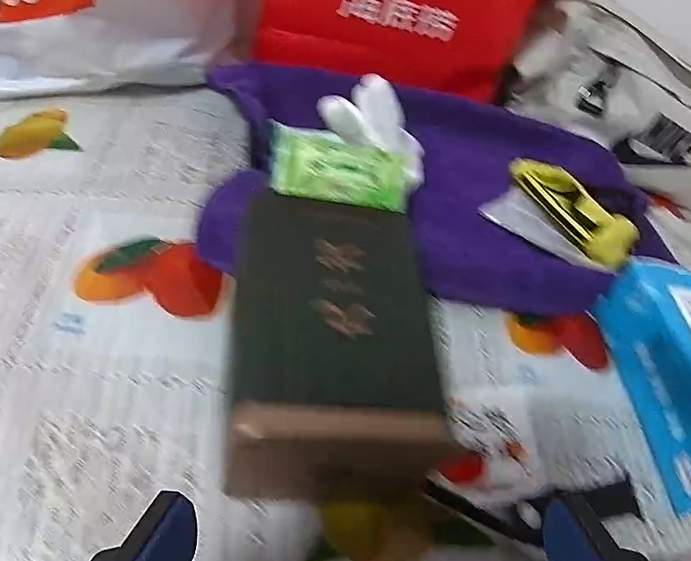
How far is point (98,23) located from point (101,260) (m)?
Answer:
About 0.188 metres
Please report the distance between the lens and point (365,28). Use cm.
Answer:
About 40.9 centimetres
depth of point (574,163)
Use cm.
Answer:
About 44.7 centimetres
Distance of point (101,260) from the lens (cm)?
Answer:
About 25.6 centimetres
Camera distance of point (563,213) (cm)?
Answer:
About 35.9 centimetres
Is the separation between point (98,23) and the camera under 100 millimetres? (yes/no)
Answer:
No
